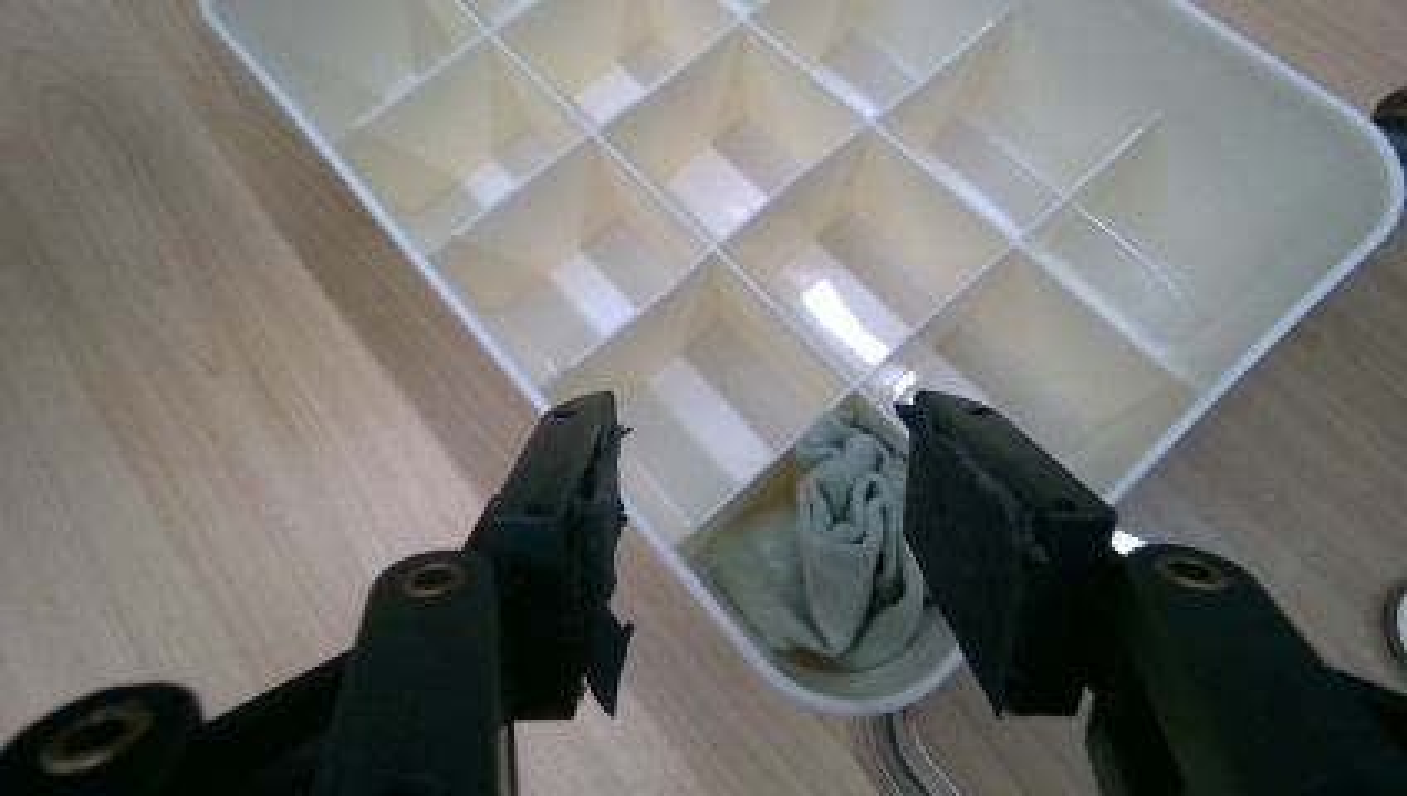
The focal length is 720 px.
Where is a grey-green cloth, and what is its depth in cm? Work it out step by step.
Position in the image: (814, 568)
Edges: (784, 504), (918, 622)
Span in the image = √((918 − 784)² + (622 − 504)²) = 179 px
Actual span ≈ 4.9 cm
Distance = focal length × actual span ÷ span in the image = 720 × 4.9 ÷ 179 = 19.7 cm
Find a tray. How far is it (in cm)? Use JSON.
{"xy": [758, 213], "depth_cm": 22.4}
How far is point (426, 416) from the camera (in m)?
0.254
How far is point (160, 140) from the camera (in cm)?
30.3
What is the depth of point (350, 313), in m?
0.269
